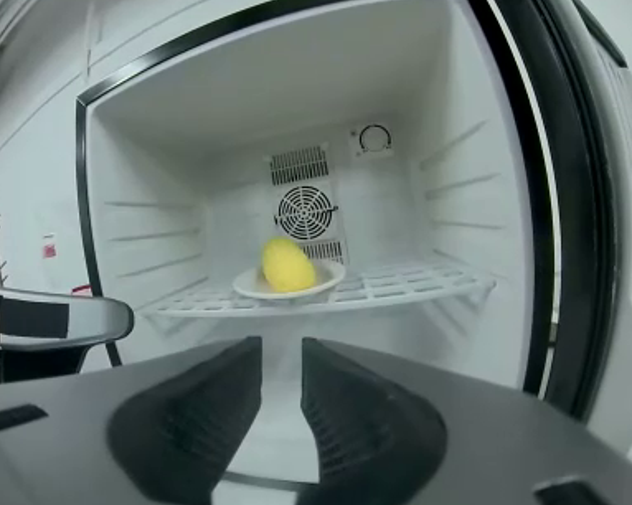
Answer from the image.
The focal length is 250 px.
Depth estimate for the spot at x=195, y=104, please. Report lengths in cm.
Looks like 22.9 cm.
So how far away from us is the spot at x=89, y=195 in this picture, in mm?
I'd estimate 189 mm.
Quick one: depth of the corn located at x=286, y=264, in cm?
22.4 cm, roughly.
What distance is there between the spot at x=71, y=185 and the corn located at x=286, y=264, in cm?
Just about 131.1 cm.
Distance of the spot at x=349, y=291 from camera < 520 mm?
yes
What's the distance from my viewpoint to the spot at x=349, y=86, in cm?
Roughly 25.0 cm from the viewpoint.
